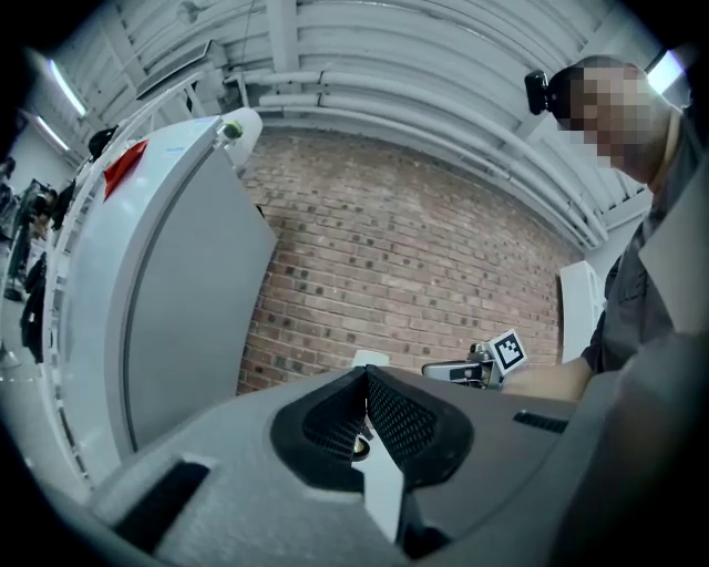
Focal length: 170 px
Which is further into the scene, the point at (442, 143) or the lamp located at (368, 359)?

The point at (442, 143).

Pick the farther one: the point at (322, 199) or the point at (428, 158).

The point at (428, 158).

Please compute the straight-line distance between the lamp located at (368, 359) and the brick wall located at (411, 267). Answer in m.

0.511m.

Which one is more in the foreground, the brick wall located at (411, 267) or the point at (243, 153)?

The point at (243, 153).

Distance of the point at (386, 148) from the lens? Answer in m.

1.027m.

